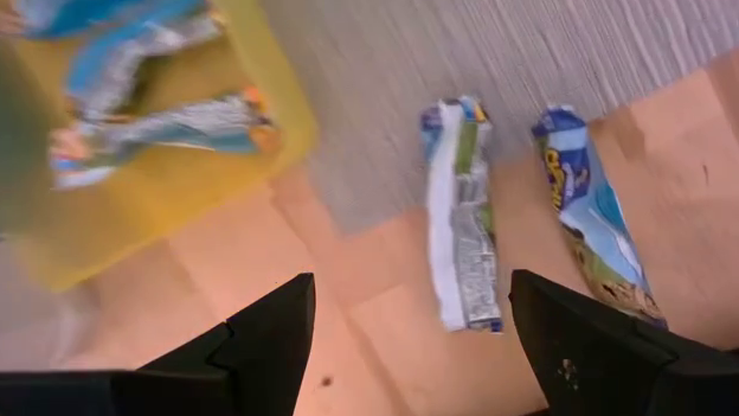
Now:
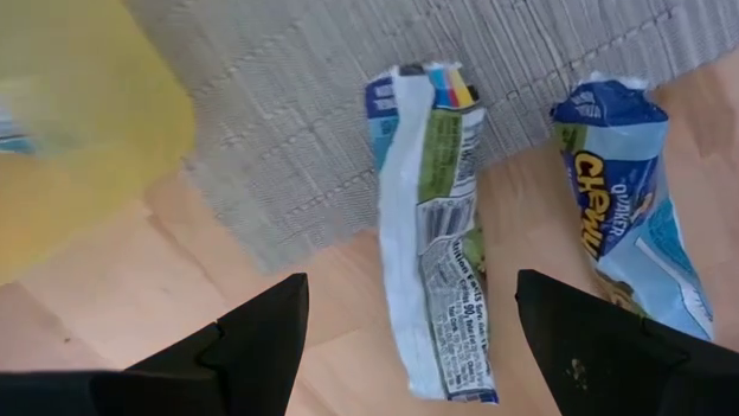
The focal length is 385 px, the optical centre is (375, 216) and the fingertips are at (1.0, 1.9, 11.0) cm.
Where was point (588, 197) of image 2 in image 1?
[553, 176]
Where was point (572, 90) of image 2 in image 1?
[542, 116]
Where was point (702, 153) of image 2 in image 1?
[628, 160]
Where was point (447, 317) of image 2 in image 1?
[468, 262]
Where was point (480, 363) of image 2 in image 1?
[489, 295]
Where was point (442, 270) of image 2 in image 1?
[465, 226]
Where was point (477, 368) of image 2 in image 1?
[488, 299]
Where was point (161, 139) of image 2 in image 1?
[292, 144]
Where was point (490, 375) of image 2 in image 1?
[497, 305]
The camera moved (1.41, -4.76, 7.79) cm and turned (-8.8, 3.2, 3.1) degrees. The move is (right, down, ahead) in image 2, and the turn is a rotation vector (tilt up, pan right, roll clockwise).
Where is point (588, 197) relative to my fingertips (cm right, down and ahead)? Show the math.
Same point in image 1: (553, 176)
Lens distortion: small
With the camera's turn undone = (553, 176) rotated by (8.8, -3.2, -3.1) degrees = (528, 107)
Shift in y = 107 - 197 = -90 px
Pixels from centre = 107 - 216 = -109 px
Depth = (focal length * move down - pixels from centre * move ahead) / shift = (385 * (-4.76) - (-109) * 7.79) / (-90) = (-1832.6 - (-849.11)) / (-90) = -983.49 / (-90) = 10.9 cm
Right of the camera = (x - centre x) * depth / focal length = (588 - 375) * 10.9 / 385 = 6.0 cm
Down from the camera = (y - centre y) * depth / focal length = (197 - 216) * 10.9 / 385 = -0.5 cm
Offset = (right, down, depth) - fingertips = (6.0, -0.5, 10.9) - (1.0, 1.9, 11.0) = (5.0, -2.4, -0.1) cm
Between the fingers? no
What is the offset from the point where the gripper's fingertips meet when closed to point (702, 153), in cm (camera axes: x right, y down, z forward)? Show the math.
Same point in image 1: (628, 160)
Lens distortion: small
With the camera's turn undone = (628, 160) rotated by (8.8, -3.2, -3.1) degrees = (602, 88)
Shift in x = 602 - 702 = -100 px
Pixels from centre = 602 - 375 = 227 px
Depth = (focal length * move right - pixels from centre * move ahead) / shift = (385 * 1.41 - 227 * 7.79) / (-100) = (542.85 - 1768.33) / (-100) = -1225.48 / (-100) = 12.3 cm
Right of the camera: about 10.6 cm
Down from the camera: about -2.0 cm
Offset = (right, down, depth) - fingertips = (10.6, -2.0, 12.3) - (1.0, 1.9, 11.0) = (9.6, -3.9, 1.3) cm
Between the fingers? no
